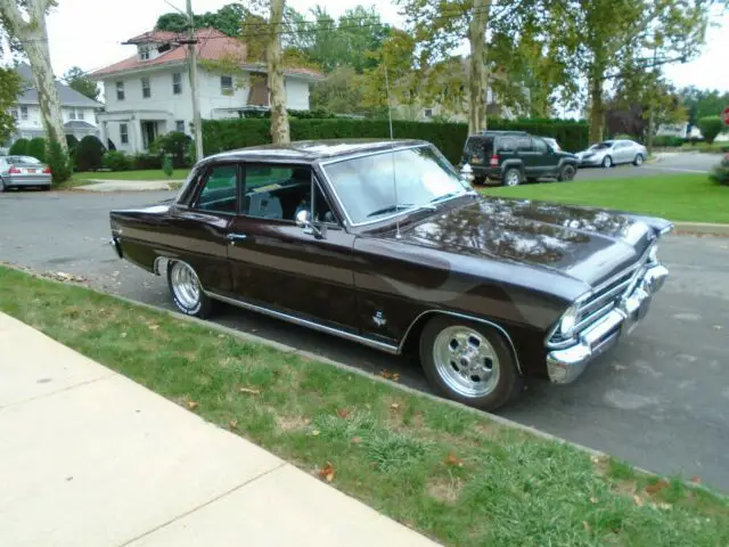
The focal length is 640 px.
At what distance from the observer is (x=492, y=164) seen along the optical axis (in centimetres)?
2109

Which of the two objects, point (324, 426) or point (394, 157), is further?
point (394, 157)

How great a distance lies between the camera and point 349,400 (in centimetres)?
411

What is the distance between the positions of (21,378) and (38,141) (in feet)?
103

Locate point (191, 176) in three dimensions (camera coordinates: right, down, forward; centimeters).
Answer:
(-165, -93, 605)

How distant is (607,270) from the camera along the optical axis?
4016 millimetres

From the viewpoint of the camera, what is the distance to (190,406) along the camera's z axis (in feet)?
13.4

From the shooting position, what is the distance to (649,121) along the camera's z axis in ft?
167

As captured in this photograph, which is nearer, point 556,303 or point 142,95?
point 556,303

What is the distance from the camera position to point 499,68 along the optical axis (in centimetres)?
3306

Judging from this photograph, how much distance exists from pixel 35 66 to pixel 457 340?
26697 millimetres

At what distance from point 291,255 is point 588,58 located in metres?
37.6

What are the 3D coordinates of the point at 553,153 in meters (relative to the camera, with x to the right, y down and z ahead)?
(6.75, -4.30, 22.75)

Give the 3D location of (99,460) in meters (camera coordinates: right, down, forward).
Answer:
(-1.43, 1.01, 3.44)

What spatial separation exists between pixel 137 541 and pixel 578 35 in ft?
97.3

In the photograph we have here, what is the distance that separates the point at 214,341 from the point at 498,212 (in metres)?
2.54

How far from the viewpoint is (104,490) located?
3162 millimetres

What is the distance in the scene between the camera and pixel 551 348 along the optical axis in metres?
3.73

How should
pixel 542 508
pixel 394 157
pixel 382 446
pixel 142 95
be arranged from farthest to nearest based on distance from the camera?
pixel 142 95, pixel 394 157, pixel 382 446, pixel 542 508

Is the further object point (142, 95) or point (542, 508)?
point (142, 95)

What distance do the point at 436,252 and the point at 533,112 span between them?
181 ft

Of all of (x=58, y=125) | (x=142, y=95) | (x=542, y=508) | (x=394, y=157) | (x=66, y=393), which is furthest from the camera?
(x=142, y=95)

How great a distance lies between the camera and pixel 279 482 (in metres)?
3.19
